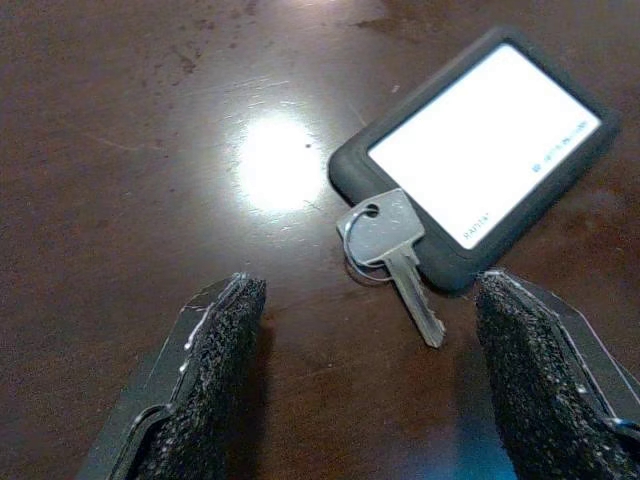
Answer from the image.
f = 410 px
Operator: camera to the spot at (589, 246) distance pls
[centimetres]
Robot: Approximately 14.0 centimetres
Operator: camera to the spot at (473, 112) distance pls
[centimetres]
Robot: Approximately 14.7 centimetres
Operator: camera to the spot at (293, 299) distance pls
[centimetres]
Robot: Approximately 13.0 centimetres
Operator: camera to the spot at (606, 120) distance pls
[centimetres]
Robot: Approximately 14.6 centimetres
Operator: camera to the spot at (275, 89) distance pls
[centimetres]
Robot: Approximately 15.9 centimetres
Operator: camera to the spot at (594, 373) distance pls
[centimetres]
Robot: Approximately 6.8 centimetres
